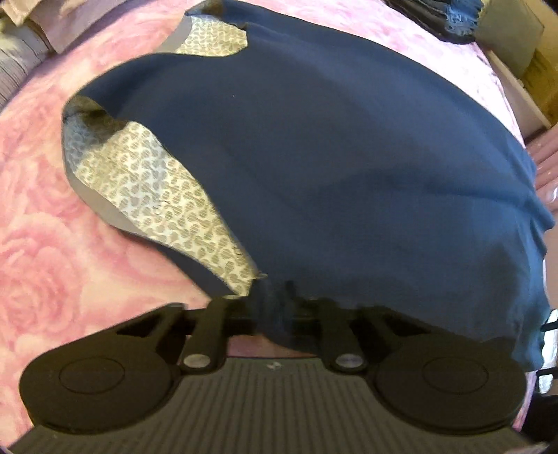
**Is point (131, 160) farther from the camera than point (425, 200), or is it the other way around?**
Point (425, 200)

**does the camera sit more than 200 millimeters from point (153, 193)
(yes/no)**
No

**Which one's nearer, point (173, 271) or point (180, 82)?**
Point (173, 271)

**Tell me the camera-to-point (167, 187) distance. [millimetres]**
166 millimeters

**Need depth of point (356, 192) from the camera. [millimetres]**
192 millimeters

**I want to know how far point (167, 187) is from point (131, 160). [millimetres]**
34 millimeters

